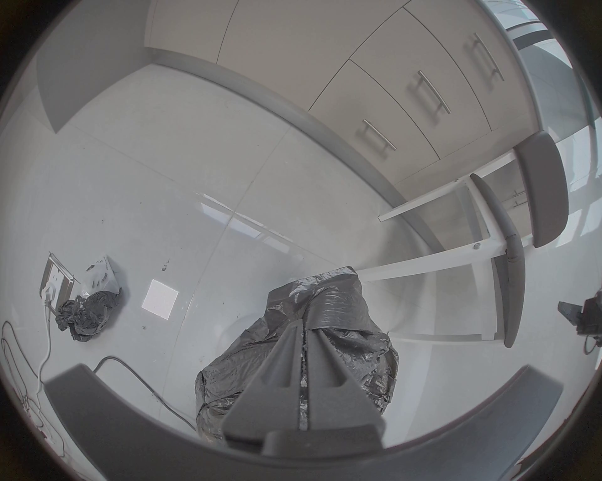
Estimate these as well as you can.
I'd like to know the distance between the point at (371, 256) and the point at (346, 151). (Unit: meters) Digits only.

0.445

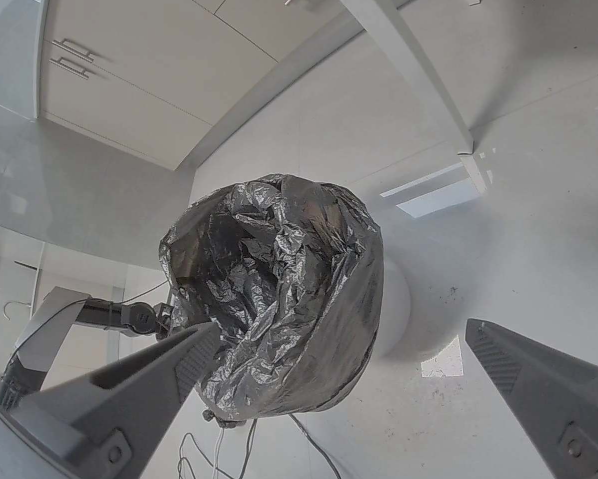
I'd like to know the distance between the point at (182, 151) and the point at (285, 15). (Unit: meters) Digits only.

0.734

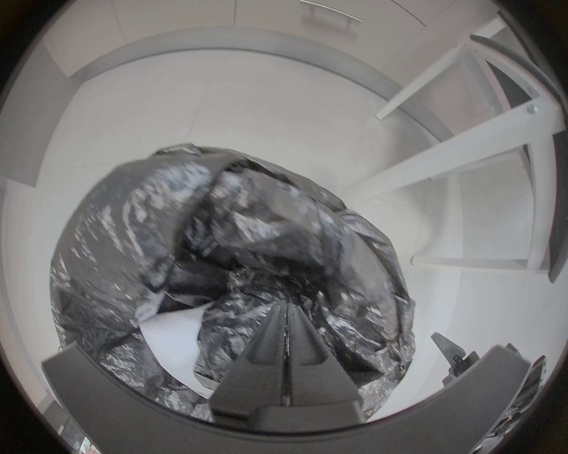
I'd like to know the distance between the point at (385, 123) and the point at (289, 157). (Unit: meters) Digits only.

0.414

